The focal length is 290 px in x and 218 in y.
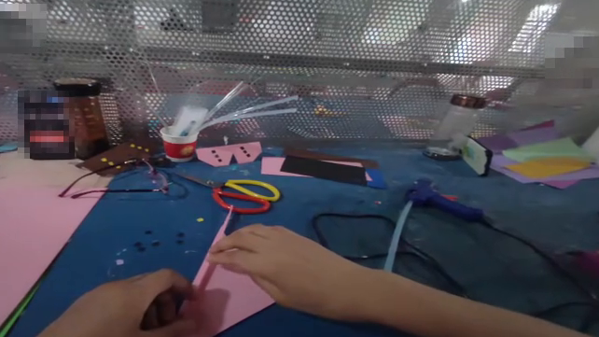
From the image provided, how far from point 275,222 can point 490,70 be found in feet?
2.090

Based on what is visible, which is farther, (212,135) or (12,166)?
(212,135)

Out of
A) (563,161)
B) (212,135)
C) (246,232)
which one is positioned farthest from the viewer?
(563,161)

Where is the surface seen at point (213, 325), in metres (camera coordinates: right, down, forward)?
(-0.078, 0.186, 0.264)

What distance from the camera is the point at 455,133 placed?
781 mm

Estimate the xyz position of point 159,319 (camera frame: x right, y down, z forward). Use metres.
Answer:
(-0.124, 0.177, 0.254)

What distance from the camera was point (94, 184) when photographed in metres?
0.437

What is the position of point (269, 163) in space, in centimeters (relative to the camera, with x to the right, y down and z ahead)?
(-6.3, -1.3, 59.6)

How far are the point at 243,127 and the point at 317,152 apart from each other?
0.222 metres

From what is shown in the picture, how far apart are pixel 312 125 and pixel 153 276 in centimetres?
70.4

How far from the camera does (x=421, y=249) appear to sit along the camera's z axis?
0.417 metres

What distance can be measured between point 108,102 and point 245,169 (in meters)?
0.316

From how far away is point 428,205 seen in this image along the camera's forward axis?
523mm

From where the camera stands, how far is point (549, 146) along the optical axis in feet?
2.881

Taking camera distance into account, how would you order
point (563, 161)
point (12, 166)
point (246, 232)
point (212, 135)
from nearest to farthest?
point (246, 232)
point (12, 166)
point (212, 135)
point (563, 161)

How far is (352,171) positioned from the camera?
616mm

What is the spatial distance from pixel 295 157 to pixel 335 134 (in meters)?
0.232

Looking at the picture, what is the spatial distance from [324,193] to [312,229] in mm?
111

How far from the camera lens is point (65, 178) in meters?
0.449

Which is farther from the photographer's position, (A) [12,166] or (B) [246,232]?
(A) [12,166]

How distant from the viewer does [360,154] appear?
2.315 ft

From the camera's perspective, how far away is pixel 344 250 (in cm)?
39.1
